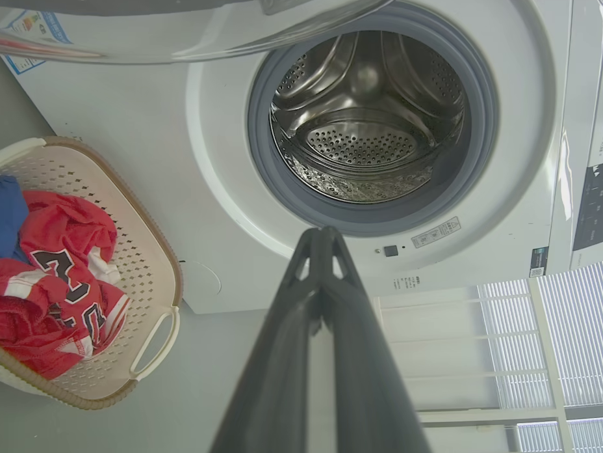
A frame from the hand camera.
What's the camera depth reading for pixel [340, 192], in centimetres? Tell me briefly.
Roughly 56.6 cm.
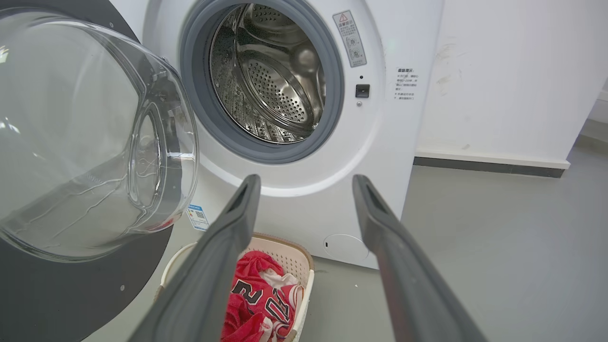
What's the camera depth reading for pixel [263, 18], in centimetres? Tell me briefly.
Roughly 71.7 cm.
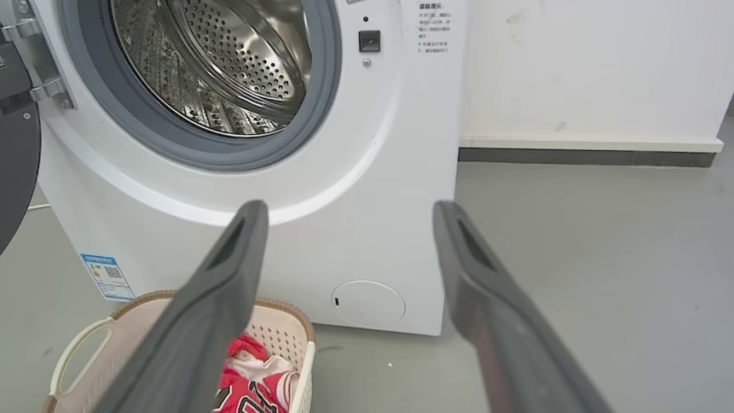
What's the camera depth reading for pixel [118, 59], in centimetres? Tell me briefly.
Roughly 53.6 cm.
